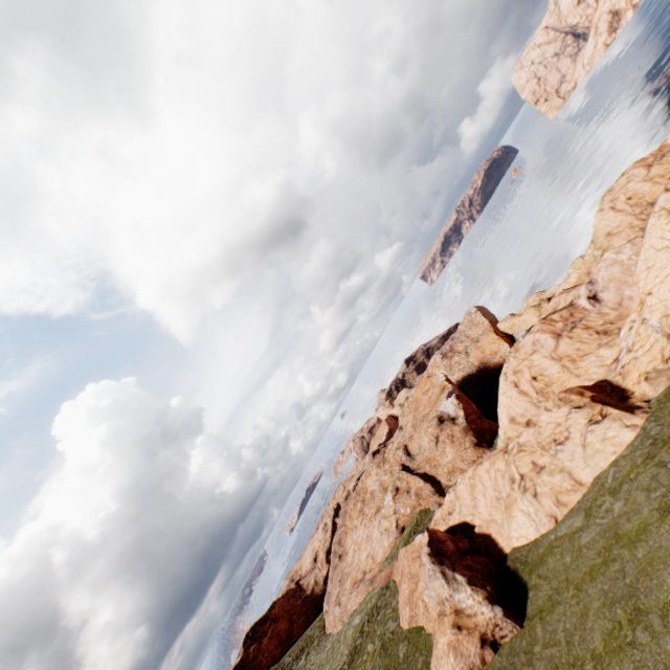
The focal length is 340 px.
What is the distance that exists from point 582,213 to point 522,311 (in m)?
28.1

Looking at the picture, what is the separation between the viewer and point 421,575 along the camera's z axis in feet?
74.0

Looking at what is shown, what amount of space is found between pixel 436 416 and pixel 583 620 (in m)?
32.7

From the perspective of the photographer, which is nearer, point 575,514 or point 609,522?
point 609,522

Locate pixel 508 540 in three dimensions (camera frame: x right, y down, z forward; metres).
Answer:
(10.33, 12.26, 19.97)

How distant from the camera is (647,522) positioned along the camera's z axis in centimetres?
1123

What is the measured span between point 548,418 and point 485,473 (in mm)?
6813

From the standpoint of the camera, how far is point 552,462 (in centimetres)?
1869

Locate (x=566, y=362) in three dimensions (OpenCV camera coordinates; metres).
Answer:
(16.66, 1.99, 24.06)

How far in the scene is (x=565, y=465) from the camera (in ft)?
58.7

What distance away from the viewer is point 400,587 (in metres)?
26.8

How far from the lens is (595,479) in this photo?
16.1 meters

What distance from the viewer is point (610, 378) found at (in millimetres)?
18906

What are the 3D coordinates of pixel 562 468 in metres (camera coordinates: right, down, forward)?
(12.24, 7.18, 18.02)

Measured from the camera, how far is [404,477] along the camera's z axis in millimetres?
43656

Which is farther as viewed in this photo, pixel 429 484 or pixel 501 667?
pixel 429 484

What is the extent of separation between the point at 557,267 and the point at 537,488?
2343 inches

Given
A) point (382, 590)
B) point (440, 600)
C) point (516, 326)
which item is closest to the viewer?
point (440, 600)

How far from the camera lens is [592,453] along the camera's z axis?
55.0 ft

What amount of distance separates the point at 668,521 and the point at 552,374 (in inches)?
610

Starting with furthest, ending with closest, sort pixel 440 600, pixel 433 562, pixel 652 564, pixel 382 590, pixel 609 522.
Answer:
pixel 382 590 > pixel 433 562 > pixel 440 600 > pixel 609 522 > pixel 652 564

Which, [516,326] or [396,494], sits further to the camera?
[516,326]

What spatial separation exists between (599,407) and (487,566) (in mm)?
11078
